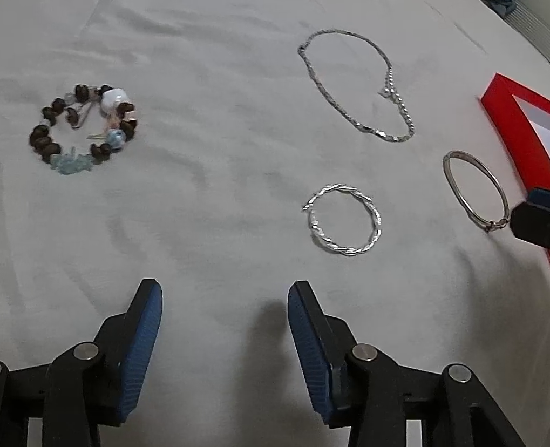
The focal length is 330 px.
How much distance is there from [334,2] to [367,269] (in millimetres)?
347

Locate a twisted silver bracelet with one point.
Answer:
(344, 219)

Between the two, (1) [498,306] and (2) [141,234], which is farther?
(1) [498,306]

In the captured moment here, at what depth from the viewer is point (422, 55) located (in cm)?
31.2

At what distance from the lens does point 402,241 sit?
0.561ft

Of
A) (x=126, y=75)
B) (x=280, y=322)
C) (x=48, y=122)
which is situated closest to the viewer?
(x=280, y=322)

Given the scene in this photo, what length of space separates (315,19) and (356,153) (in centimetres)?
19.5

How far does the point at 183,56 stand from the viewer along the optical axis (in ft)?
0.704

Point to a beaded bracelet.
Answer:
(83, 129)

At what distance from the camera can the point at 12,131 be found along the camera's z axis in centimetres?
15.0

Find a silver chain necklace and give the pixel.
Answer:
(357,85)

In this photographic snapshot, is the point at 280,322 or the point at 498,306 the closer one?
the point at 280,322

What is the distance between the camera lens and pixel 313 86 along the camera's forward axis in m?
0.225

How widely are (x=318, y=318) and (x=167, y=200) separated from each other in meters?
0.093

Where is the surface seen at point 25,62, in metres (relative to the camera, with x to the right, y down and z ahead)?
(-0.192, -0.126, 0.183)

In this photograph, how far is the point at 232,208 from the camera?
6.21 inches

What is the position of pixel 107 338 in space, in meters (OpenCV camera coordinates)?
(-0.046, 0.033, 0.081)

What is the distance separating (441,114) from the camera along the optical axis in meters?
0.251

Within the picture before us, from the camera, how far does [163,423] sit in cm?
10.3

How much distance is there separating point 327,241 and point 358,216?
2.6 cm
